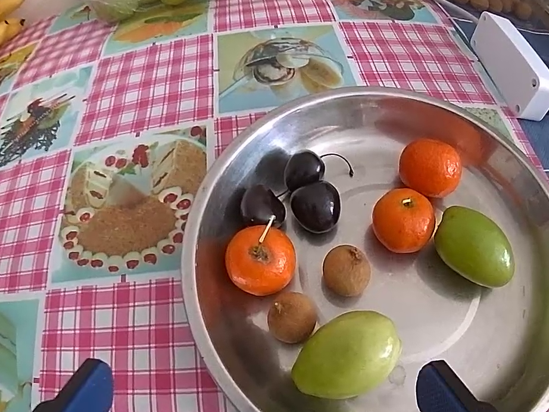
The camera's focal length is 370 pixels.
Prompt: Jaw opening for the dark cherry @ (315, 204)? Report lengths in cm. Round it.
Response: Close to 3 centimetres.

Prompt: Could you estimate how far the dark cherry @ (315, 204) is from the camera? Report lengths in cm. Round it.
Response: It's about 21 centimetres away.

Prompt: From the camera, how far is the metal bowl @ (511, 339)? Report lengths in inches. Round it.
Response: Roughly 7 inches.

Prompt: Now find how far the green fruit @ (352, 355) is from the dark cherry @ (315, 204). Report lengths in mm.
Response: I'd say 89 millimetres.

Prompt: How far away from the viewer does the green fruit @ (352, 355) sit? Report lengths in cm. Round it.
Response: Its depth is about 16 centimetres.

